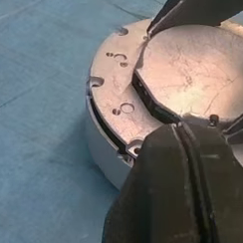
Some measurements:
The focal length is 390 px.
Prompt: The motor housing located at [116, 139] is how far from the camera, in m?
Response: 0.139 m

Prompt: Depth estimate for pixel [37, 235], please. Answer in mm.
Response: 151 mm

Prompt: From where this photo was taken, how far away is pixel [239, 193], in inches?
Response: 2.7 in

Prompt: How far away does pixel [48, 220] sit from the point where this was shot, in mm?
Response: 155 mm

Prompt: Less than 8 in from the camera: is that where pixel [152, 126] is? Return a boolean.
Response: True

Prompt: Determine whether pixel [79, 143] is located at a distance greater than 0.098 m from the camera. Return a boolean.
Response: True

